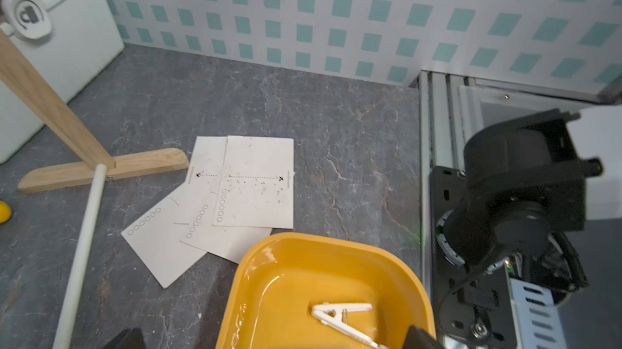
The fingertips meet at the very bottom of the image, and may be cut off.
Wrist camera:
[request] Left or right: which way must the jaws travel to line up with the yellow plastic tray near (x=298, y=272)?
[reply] right
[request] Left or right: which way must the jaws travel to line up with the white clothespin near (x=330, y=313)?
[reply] right
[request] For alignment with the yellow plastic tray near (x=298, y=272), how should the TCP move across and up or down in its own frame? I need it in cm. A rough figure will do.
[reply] right: 3 centimetres, down: 12 centimetres
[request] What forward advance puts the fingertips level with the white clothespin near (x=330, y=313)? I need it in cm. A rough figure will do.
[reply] 14 centimetres
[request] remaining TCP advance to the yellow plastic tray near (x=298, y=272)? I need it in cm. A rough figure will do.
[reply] 17 centimetres
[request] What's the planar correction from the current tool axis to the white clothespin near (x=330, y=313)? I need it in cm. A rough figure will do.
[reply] right: 6 centimetres, down: 14 centimetres
